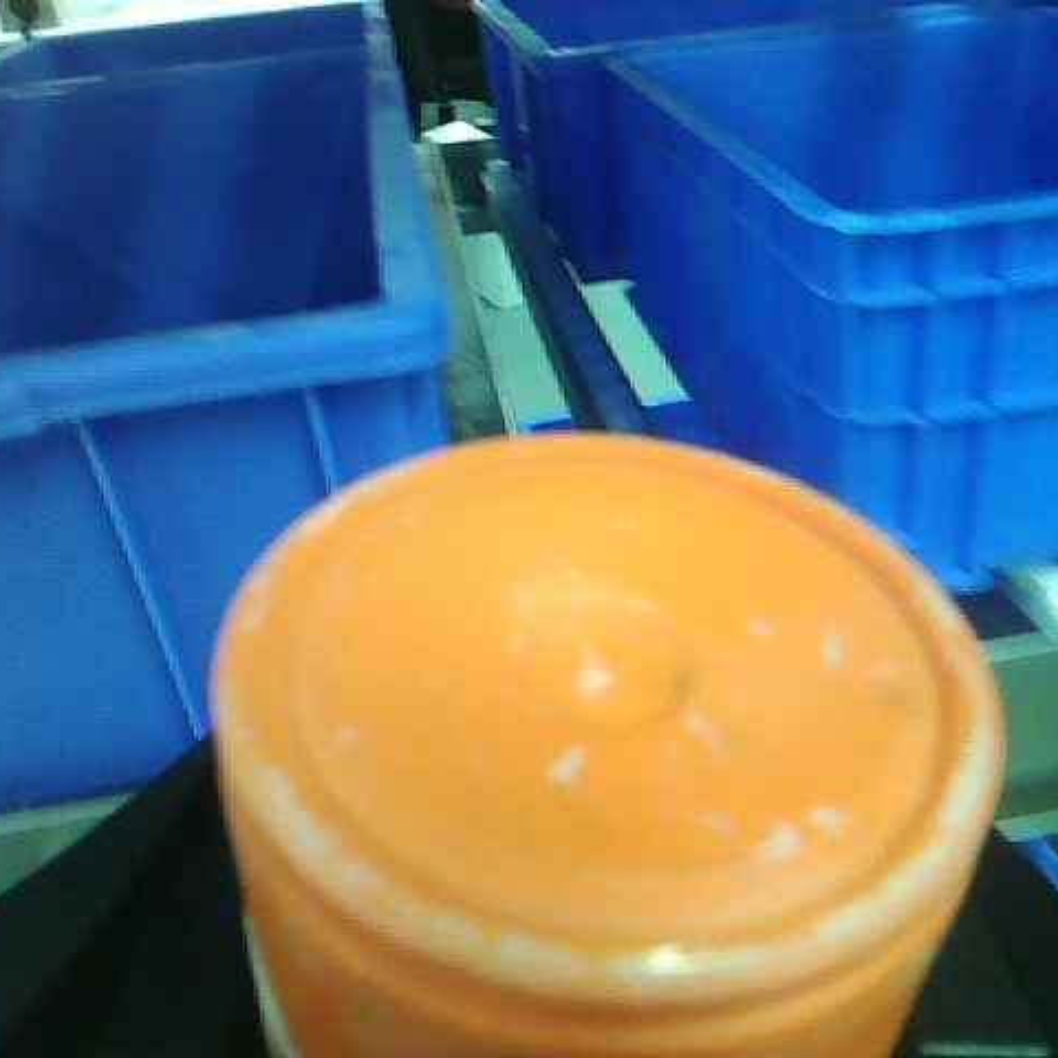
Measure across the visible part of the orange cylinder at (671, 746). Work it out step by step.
Real span ≈ 5.6 cm
Edges: (217, 746), (1001, 746)
Apparent span = 1001 - 217 = 784 px
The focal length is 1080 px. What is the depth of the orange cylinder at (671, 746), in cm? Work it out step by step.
Depth = focal length × real span / apparent span = 1080 × 5.6 / 784 = 7.7 cm
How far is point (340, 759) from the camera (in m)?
0.075
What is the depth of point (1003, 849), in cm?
9.9
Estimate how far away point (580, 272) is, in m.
0.785
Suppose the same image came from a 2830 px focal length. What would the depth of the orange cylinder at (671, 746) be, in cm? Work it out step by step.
Depth = focal length × real span / apparent span = 2830 × 5.6 / 784 = 20.2 cm
